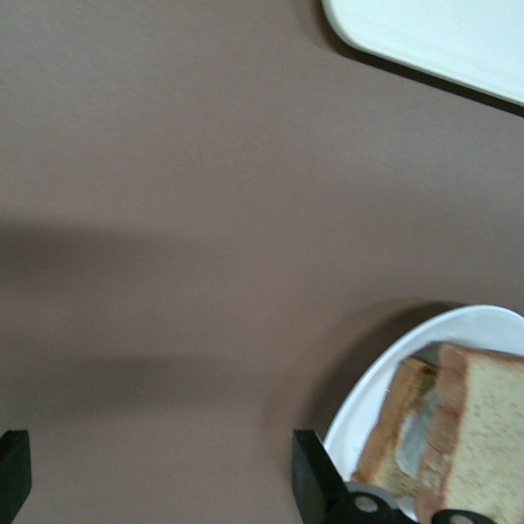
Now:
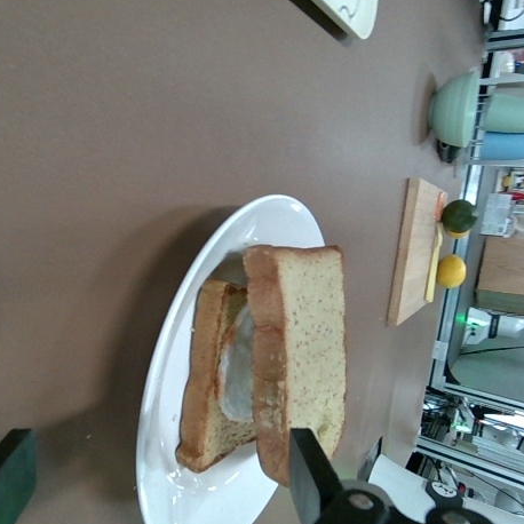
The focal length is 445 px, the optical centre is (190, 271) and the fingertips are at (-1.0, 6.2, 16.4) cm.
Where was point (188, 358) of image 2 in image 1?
[378, 409]
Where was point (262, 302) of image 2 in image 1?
[447, 389]
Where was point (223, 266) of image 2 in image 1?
[426, 349]
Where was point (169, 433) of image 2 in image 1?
[348, 459]
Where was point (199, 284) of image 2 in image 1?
[401, 358]
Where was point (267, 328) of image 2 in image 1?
[447, 410]
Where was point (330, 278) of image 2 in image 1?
out of view
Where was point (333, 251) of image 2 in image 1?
out of view
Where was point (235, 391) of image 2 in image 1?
[410, 449]
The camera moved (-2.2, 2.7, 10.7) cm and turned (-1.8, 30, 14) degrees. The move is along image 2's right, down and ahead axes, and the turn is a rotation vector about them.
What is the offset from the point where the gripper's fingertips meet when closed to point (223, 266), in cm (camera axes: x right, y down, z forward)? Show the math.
Same point in image 1: (426, 349)
Lens distortion: small, but the point shifts too little to triangulate reliably
Depth: about 24.9 cm
Right of the camera = (x - centre x) * depth / focal length = (223 - 190) * 24.9 / 445 = 1.8 cm
Down from the camera = (y - centre y) * depth / focal length = (266 - 271) * 24.9 / 445 = -0.3 cm
Offset = (right, down, depth) - fingertips = (1.8, -0.3, 24.9) - (-1.0, 6.2, 16.4) = (2.8, -6.5, 8.5) cm
Would closing now pinch that exact spot? no
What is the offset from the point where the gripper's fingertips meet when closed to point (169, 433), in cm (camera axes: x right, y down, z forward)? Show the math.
Same point in image 1: (348, 459)
Lens distortion: small, but the point shifts too little to triangulate reliably
Depth: about 24.9 cm
Right of the camera = (x - centre x) * depth / focal length = (169 - 190) * 24.9 / 445 = -1.2 cm
Down from the camera = (y - centre y) * depth / focal length = (433 - 271) * 24.9 / 445 = 9.1 cm
Offset = (right, down, depth) - fingertips = (-1.2, 9.1, 24.9) - (-1.0, 6.2, 16.4) = (-0.2, 2.9, 8.5) cm
Would closing now pinch that exact spot? no
